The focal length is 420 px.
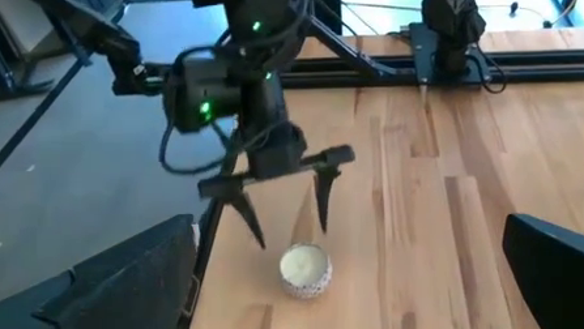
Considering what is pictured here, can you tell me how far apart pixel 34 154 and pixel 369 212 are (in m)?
2.061

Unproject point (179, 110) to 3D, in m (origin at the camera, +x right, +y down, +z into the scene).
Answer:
(-0.116, -0.057, 0.446)

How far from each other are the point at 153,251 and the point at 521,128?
69.9cm

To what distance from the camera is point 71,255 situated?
1.659 m

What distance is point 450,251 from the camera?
0.522 m

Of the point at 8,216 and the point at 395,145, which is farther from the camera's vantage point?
the point at 8,216

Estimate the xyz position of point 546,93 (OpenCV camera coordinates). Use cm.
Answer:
(44.5, -12.4, 70.3)

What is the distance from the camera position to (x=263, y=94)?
477mm

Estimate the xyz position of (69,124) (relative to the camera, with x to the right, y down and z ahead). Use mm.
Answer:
(-1157, -210, 2269)

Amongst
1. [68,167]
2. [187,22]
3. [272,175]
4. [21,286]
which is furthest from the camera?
[187,22]

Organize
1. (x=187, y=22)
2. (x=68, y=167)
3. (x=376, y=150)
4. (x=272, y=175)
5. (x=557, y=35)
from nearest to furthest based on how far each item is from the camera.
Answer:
(x=272, y=175) < (x=376, y=150) < (x=557, y=35) < (x=68, y=167) < (x=187, y=22)

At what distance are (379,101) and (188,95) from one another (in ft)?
1.350

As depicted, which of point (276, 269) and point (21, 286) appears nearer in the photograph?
point (276, 269)

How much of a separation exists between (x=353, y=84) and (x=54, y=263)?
1.420 meters

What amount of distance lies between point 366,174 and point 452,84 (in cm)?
25.9

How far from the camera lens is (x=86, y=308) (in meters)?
0.066

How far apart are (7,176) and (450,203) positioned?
2.121m

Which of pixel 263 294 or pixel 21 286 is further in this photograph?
pixel 21 286

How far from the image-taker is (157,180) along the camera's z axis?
188.4 cm

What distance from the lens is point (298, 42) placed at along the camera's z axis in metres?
0.463

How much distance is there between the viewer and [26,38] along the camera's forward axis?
2861mm

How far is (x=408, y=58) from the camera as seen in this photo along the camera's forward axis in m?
0.805

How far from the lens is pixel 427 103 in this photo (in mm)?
725
